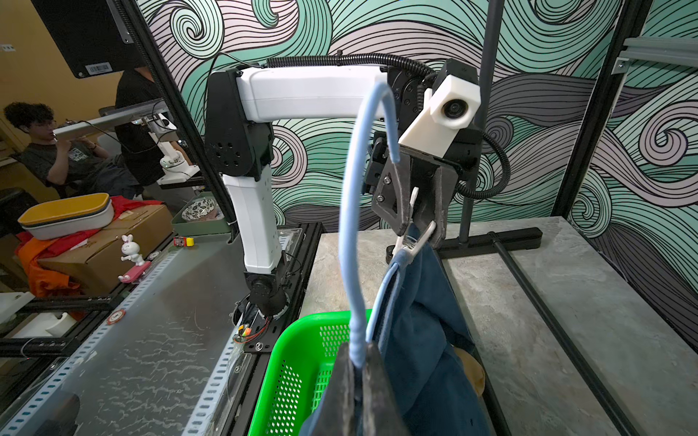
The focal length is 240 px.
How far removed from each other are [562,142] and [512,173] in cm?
12.6

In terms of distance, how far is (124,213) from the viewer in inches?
45.81

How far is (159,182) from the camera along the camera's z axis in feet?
4.328

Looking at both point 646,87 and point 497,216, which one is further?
point 497,216

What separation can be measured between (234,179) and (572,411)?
60.5 cm

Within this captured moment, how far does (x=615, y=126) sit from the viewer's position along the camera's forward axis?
55.3 cm

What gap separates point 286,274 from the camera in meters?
0.650

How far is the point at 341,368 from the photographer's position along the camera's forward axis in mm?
79

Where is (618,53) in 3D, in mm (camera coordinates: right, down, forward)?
(546, -314, 506)

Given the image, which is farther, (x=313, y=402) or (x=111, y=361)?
(x=111, y=361)

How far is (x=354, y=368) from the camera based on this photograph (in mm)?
79

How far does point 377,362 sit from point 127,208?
158.5 cm

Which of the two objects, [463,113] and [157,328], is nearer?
[463,113]

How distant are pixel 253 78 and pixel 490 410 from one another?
0.552 meters

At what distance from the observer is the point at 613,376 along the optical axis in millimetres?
398

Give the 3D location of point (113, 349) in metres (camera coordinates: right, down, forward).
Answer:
(-0.557, 0.287, 0.561)

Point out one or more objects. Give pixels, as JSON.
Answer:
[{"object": "whitish clothespin", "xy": [412, 250]}, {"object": "pale blue hanger", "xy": [349, 226]}]

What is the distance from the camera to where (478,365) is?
0.354m
